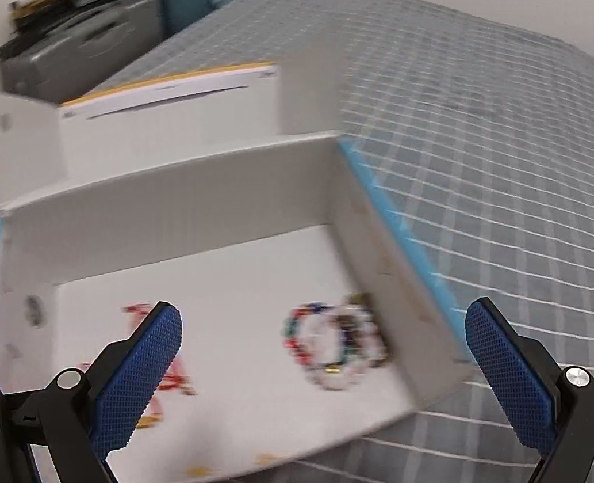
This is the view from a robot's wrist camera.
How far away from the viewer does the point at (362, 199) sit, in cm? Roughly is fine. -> Approx. 29cm.
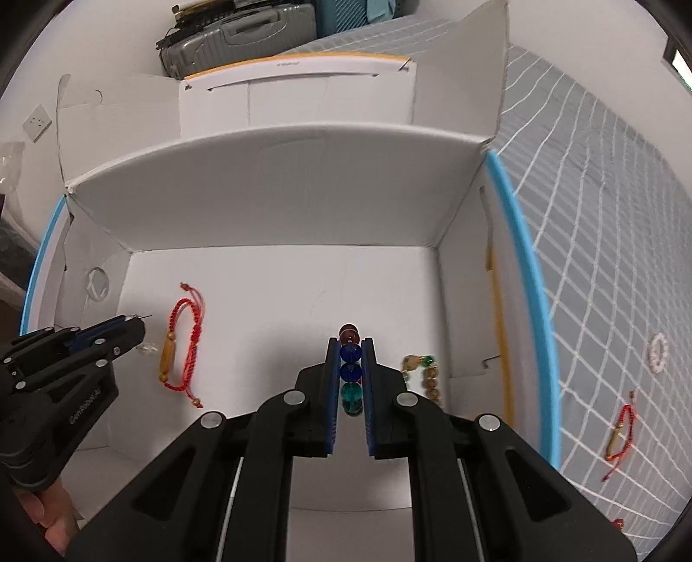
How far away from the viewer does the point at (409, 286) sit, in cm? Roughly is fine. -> Approx. 22cm.
